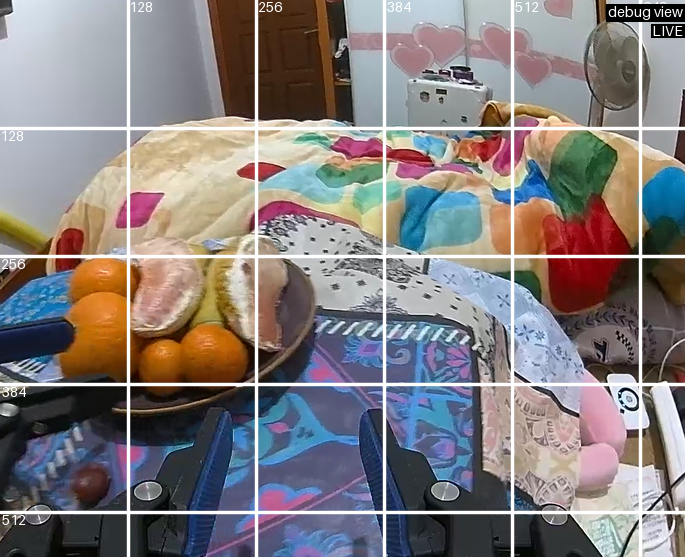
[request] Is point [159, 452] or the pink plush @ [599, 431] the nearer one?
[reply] Point [159, 452]
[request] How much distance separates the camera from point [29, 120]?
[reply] Roughly 1.021 m
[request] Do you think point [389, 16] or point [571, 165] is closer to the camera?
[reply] Point [571, 165]
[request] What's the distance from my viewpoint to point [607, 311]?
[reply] Roughly 0.442 m
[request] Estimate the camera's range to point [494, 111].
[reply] Roughly 0.910 m
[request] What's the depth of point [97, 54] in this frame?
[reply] Roughly 1.330 m
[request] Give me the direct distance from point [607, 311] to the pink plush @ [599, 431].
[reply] Roughly 0.185 m
